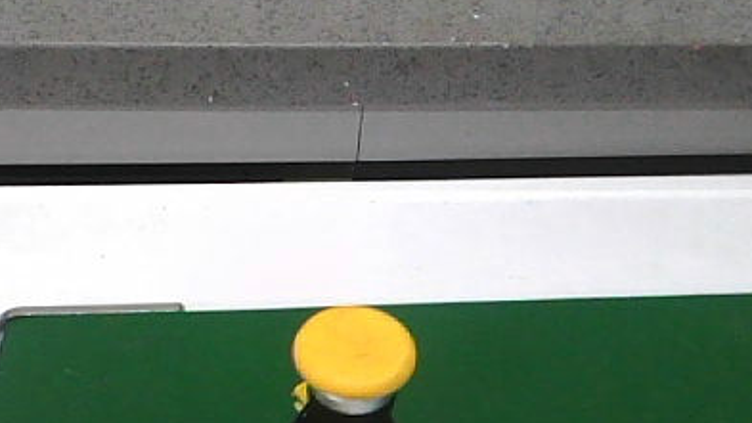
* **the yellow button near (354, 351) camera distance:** 293 millimetres
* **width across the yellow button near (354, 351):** 38 millimetres
